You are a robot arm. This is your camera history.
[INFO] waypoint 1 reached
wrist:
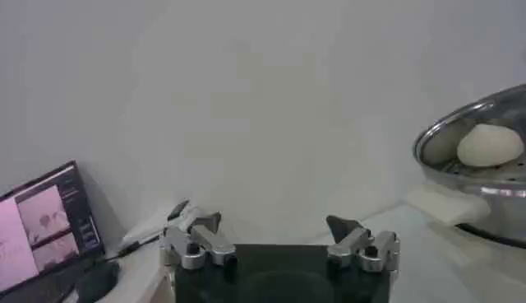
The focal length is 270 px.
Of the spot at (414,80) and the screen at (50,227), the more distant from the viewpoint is the screen at (50,227).
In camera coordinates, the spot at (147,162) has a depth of 28 in.
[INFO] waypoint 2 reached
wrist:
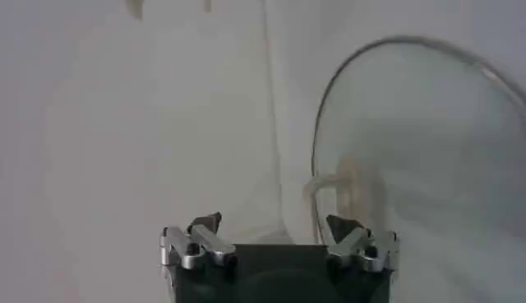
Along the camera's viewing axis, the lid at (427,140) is 7 in out.
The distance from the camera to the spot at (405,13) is 8 in.
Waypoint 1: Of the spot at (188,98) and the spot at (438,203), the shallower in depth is the spot at (438,203).
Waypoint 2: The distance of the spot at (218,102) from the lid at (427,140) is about 16 in.
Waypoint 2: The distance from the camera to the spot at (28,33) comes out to 18 in.
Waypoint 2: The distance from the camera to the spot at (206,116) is 21 in.
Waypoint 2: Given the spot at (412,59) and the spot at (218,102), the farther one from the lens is the spot at (218,102).
